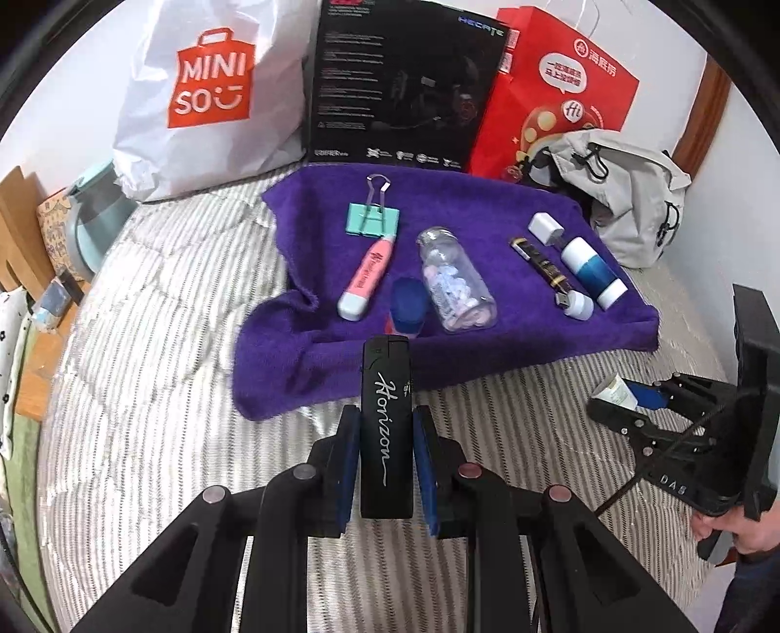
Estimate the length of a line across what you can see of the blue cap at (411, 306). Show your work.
Physical size ≈ 2.3 cm
Opposite edges: (390, 306), (429, 307)
Apparent size = √((429 - 390)² + (307 - 306)²) = 39 px
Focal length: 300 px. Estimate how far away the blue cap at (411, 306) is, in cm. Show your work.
Distance from the camera = focal length × physical size / apparent size = 300 × 2.3 / 39 = 17.7 cm
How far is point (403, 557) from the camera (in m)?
0.126
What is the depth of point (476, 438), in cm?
16.9
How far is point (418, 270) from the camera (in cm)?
23.2
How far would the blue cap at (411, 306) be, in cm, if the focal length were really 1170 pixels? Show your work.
Distance from the camera = focal length × physical size / apparent size = 1170 × 2.3 / 39 = 69.0 cm
